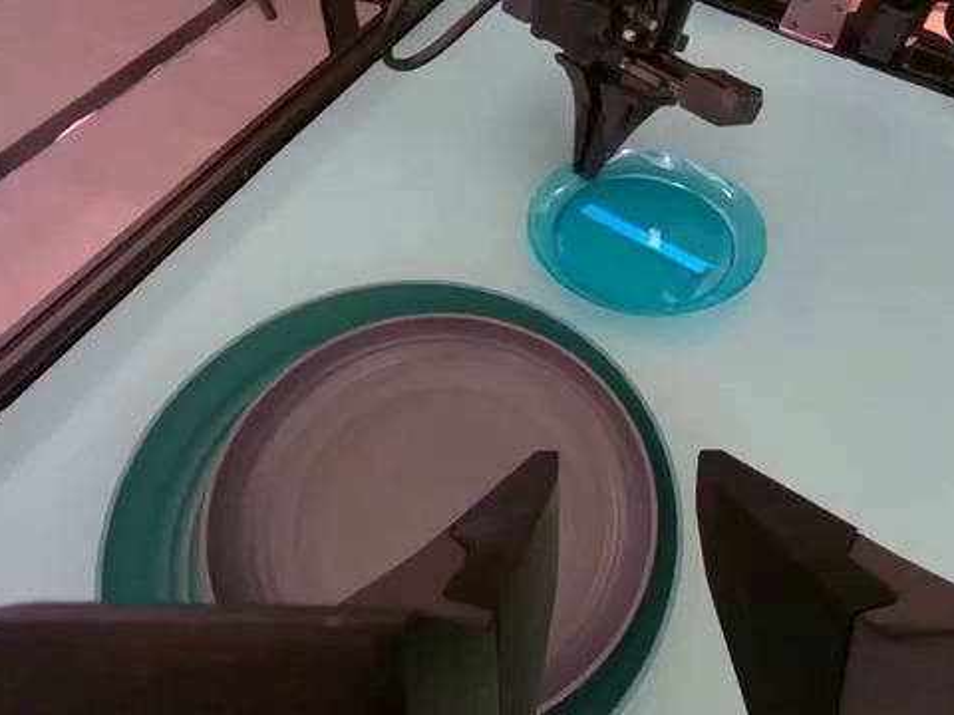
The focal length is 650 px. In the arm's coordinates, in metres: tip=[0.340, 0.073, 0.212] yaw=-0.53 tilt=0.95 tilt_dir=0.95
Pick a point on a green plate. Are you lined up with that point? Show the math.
Green plate: at (148, 569)
Where the gripper would land if lowered straight down: (534, 676)
Gap right in the picture: about -0.158 m
Gap up in the picture: about 0.031 m
Picture right, in the arm's axes = (cos(yaw), sin(yaw)) = (cos(-0.53), sin(-0.53)) = (0.863, -0.506)
Picture up, in the arm's axes = (-sin(yaw), cos(yaw)) = (0.506, 0.863)
Move = gap right * picture right + gap up * picture up = -0.158 * (0.863, -0.506) + 0.031 * (0.506, 0.863) = (-0.121, 0.107) m
New position = tip + move = (0.340, 0.073) + (-0.121, 0.107) = (0.219, 0.180) m
Distance to move = sqrt((-0.121)^2 + 0.107^2) = 0.162 m
Lined up (within 0.02 m)? 0.162 >= 0.02, so no
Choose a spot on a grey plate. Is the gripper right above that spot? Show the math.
Grey plate: at (398, 420)
Where the gripper would land if lowered straight down: (534, 676)
Gap right in the picture: about -0.070 m
Gap up in the picture: about 0.108 m
Picture right, in the arm's axes = (cos(yaw), sin(yaw)) = (cos(-0.53), sin(-0.53)) = (0.863, -0.506)
Picture up, in the arm's axes = (-sin(yaw), cos(yaw)) = (0.506, 0.863)
Move = gap right * picture right + gap up * picture up = -0.070 * (0.863, -0.506) + 0.108 * (0.506, 0.863) = (-0.006, 0.129) m
New position = tip + move = (0.340, 0.073) + (-0.006, 0.129) = (0.334, 0.202) m
Distance to move = sqrt((-0.006)^2 + 0.129^2) = 0.129 m
Lined up (within 0.02 m)? 0.129 >= 0.02, so no
